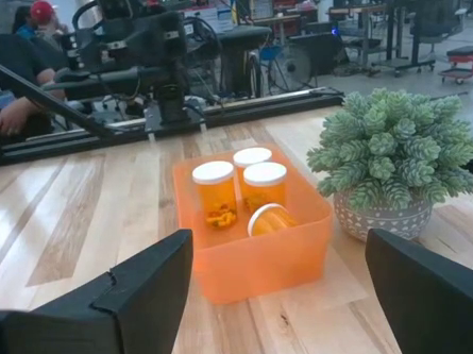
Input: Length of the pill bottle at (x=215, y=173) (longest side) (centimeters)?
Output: 7.3 centimeters
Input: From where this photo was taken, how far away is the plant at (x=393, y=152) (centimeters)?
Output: 29.0 centimeters
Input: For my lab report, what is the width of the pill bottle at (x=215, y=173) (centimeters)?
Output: 3.7 centimeters
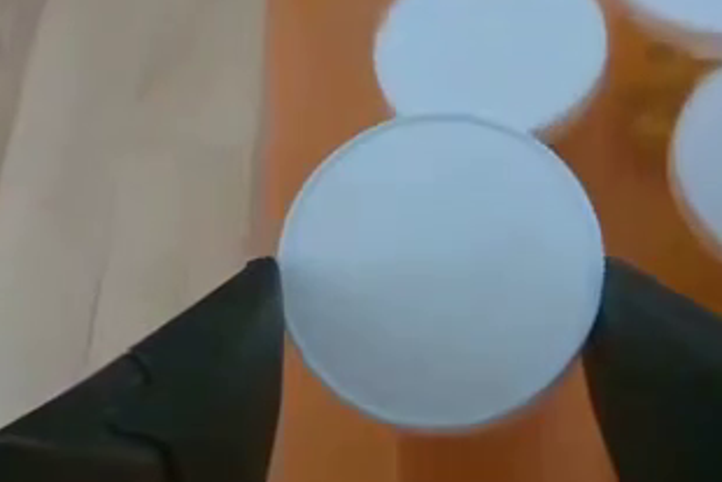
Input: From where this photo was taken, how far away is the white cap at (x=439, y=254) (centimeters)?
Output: 10.1 centimeters
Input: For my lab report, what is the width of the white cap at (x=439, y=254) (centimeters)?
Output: 4.2 centimeters
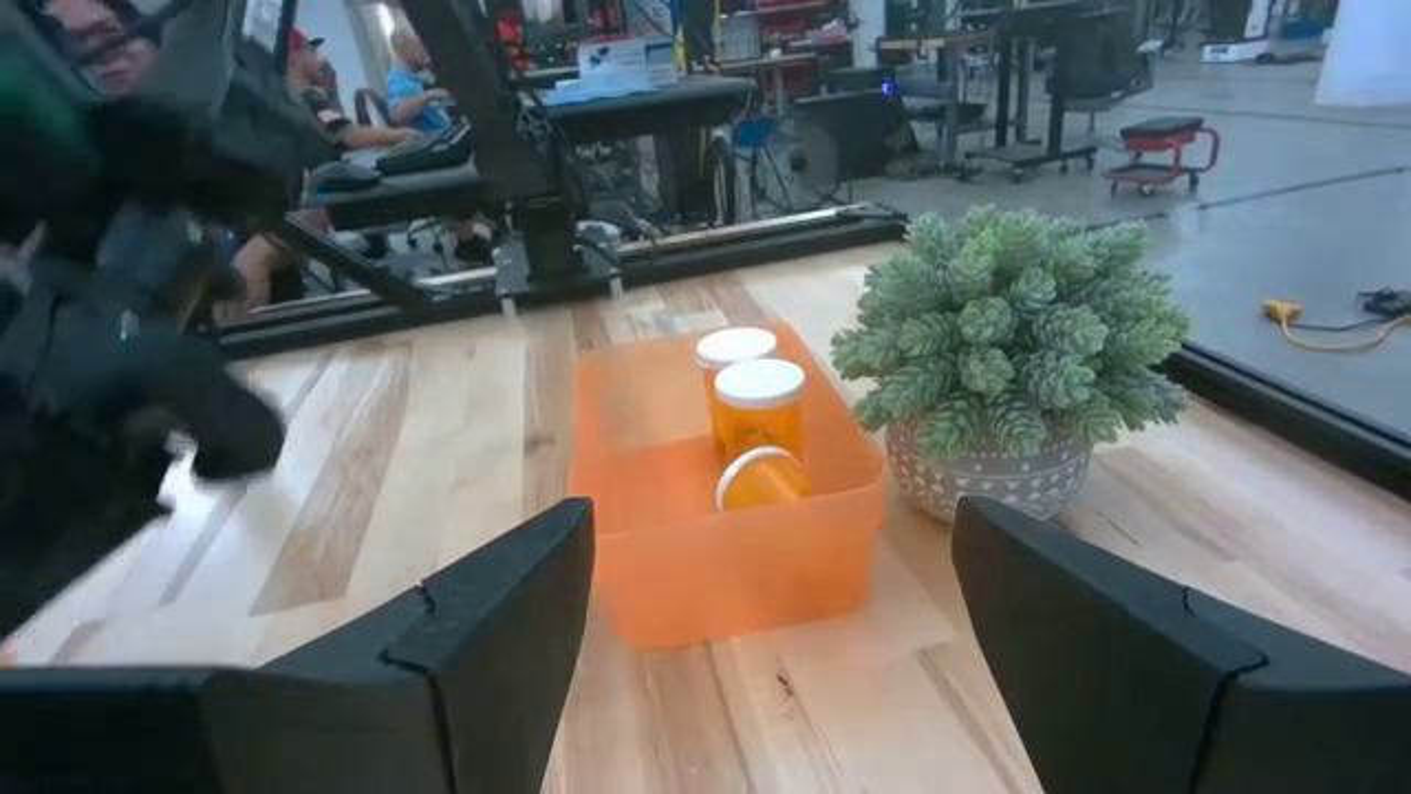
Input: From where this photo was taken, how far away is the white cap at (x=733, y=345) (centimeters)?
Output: 39.5 centimeters
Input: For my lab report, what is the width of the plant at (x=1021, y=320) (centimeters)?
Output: 10.1 centimeters
